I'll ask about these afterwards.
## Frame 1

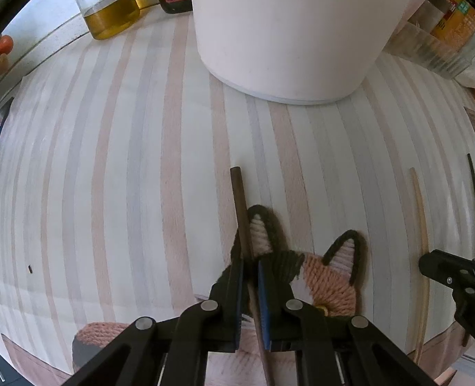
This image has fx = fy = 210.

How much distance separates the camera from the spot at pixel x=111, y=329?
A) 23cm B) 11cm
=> B
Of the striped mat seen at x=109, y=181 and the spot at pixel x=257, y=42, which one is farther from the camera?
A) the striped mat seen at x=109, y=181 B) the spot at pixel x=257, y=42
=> A
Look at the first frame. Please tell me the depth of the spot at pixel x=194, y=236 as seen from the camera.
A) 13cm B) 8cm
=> A
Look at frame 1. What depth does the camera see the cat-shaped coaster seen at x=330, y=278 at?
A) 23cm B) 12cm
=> B
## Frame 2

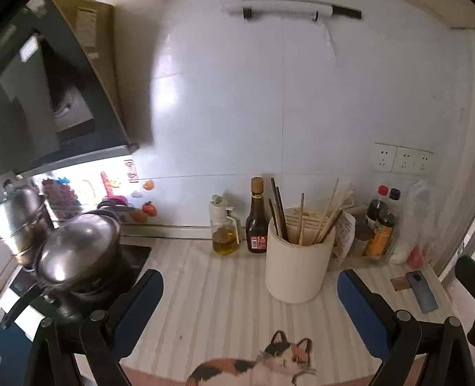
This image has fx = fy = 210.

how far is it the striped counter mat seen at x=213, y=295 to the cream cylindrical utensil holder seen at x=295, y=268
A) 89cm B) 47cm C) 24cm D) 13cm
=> C
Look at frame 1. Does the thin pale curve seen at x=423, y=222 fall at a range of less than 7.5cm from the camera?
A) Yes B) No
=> B
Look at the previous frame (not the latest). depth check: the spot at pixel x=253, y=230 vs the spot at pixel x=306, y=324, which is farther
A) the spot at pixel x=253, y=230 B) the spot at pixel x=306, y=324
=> A
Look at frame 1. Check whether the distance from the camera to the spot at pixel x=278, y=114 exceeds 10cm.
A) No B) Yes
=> B
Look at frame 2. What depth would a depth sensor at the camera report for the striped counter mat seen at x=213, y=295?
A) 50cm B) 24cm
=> A
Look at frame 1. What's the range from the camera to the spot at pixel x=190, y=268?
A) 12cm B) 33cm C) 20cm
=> A
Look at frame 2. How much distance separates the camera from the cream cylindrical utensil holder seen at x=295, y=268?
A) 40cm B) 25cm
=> A
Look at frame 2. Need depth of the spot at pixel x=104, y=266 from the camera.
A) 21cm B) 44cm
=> B
